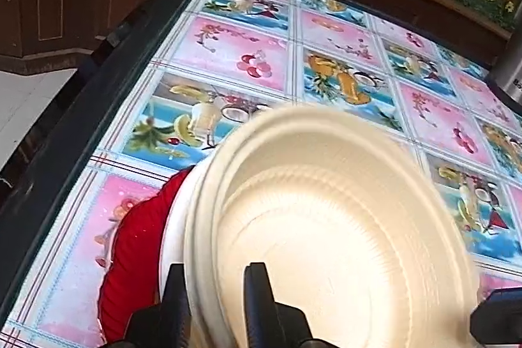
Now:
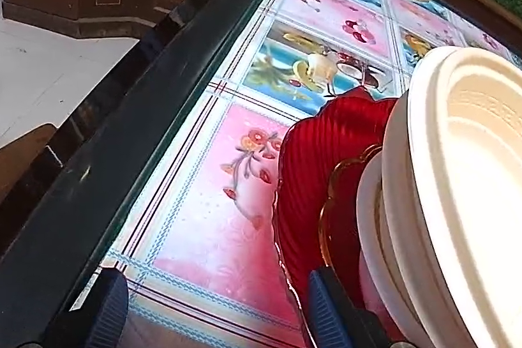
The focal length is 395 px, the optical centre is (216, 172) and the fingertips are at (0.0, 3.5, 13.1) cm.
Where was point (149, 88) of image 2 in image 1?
[41, 167]
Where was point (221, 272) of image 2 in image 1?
[92, 330]
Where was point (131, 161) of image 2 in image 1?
[21, 242]
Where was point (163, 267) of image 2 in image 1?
[48, 329]
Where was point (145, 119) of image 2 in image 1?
[34, 201]
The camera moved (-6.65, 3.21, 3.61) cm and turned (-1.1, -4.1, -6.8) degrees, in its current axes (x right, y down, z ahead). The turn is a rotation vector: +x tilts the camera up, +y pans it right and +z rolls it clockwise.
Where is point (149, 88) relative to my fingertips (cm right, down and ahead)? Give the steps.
Same point in image 1: (41, 167)
Lens distortion: too large to triangulate
Estimated depth ~ 23.7 cm
Right of the camera ~ -4.1 cm
Down from the camera ~ -5.2 cm
Offset = (right, down, depth) - fingertips = (-4.1, -5.2, 23.7) - (0.0, 3.5, 13.1) = (-4.1, -8.7, 10.6) cm
Between the fingers? no
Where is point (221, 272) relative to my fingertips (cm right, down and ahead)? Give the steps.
Same point in image 1: (92, 330)
Lens distortion: too large to triangulate
Estimated depth ~ 16.8 cm
Right of the camera = (x - centre x) * depth / focal length = (221 - 216) * 16.8 / 395 = 0.2 cm
Down from the camera = (y - centre y) * depth / focal length = (272 - 172) * 16.8 / 395 = 4.3 cm
Offset = (right, down, depth) - fingertips = (0.2, 4.3, 16.8) - (0.0, 3.5, 13.1) = (0.2, 0.8, 3.7) cm
Between the fingers? no
